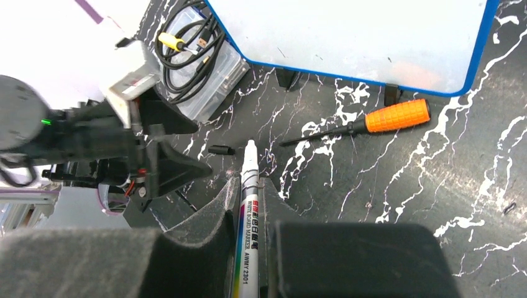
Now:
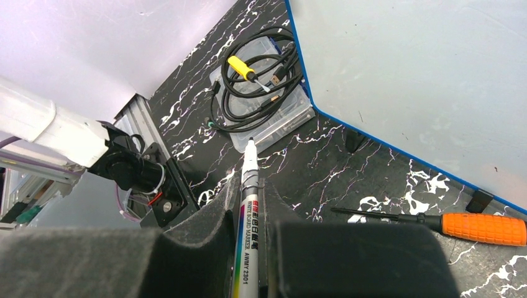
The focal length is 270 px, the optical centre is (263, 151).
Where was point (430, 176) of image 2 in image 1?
[353, 88]
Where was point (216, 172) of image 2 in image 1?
[178, 146]
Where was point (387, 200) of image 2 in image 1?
[323, 120]
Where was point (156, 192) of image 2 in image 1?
[129, 181]
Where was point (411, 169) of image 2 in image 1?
[337, 87]
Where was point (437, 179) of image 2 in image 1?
[359, 89]
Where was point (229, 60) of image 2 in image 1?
[159, 38]
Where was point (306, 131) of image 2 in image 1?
[246, 83]
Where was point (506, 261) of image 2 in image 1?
[421, 138]
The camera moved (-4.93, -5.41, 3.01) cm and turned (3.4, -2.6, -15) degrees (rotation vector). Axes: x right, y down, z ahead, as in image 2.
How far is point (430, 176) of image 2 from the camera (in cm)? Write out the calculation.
Match in image 1: (353, 88)
Lens distortion: small
With the camera's turn undone = (353, 88) rotated by (-3.4, 2.6, 15) degrees = (377, 131)
Shift in x = 377 - 430 = -53 px
Pixels from centre = 377 - 263 = 114 px
Depth = (focal length * move right - pixels from centre * move ahead) / shift = (270 * (-4.93) - 114 * 3.01) / (-53) = (-1331.1 - 343.14) / (-53) = -1674.24 / (-53) = 31.6 cm
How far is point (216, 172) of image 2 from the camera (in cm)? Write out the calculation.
Match in image 1: (178, 146)
Lens distortion: small
With the camera's turn undone = (178, 146) rotated by (-3.4, 2.6, 15) degrees = (193, 142)
Shift in y = 142 - 172 = -30 px
Pixels from centre = 142 - 151 = -9 px
Depth = (focal length * move down - pixels from centre * move ahead) / shift = (270 * (-5.41) - (-9) * 3.01) / (-30) = (-1460.7 - (-27.09)) / (-30) = -1433.61 / (-30) = 47.8 cm
